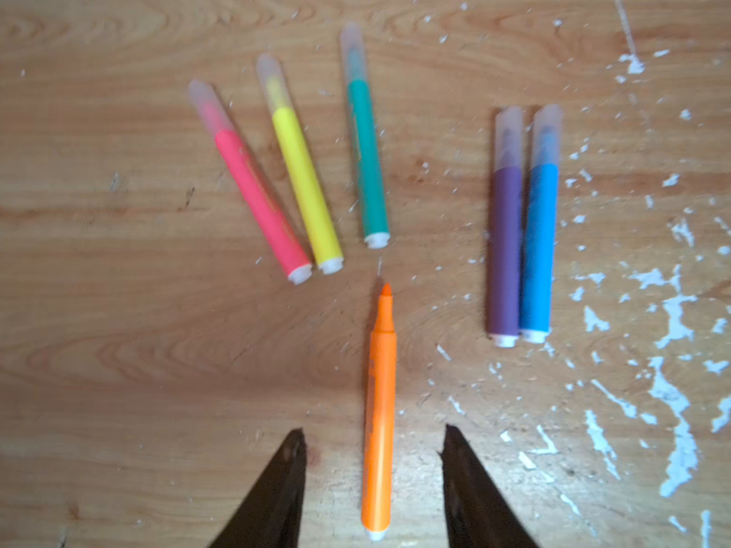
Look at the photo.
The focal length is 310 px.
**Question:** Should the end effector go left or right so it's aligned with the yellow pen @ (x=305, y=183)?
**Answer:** The yellow pen @ (x=305, y=183)? left.

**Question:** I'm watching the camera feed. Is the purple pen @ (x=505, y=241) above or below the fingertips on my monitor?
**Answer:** In the camera image, the purple pen @ (x=505, y=241) is above the fingertips.

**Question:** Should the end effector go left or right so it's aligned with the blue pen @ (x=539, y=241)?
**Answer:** The blue pen @ (x=539, y=241)? right.

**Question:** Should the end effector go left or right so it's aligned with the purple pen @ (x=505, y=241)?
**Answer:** The purple pen @ (x=505, y=241)? right.

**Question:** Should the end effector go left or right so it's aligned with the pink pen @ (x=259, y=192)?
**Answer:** The pink pen @ (x=259, y=192)? left.

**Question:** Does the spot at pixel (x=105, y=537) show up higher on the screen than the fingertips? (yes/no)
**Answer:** No.

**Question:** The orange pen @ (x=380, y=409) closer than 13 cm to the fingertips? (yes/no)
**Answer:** Yes

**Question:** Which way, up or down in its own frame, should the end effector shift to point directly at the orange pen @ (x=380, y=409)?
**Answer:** The gripper should go down.

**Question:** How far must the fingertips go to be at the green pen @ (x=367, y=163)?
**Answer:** Around 143 mm, I'd say.

